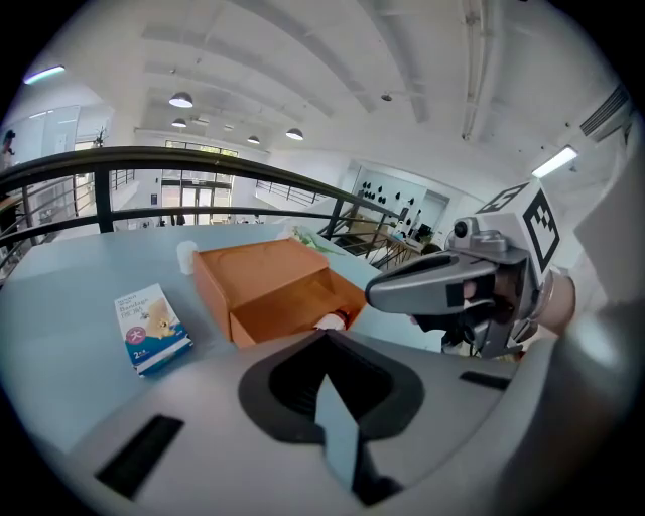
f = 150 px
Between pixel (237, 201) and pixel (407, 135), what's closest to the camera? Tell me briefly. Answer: Pixel (407, 135) is closer.
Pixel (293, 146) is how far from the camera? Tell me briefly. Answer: 4.88 meters.
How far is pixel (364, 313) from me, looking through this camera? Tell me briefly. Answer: It's roughly 0.36 meters from the lens.
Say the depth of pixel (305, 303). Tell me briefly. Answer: 0.31 meters from the camera.
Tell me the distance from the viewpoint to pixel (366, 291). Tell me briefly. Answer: Looks like 0.13 meters.
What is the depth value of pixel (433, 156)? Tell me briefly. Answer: Depth: 2.81 meters.
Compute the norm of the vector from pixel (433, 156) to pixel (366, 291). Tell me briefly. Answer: Close to 4.57 meters.
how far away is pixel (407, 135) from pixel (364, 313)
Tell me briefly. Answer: They're about 4.70 meters apart.
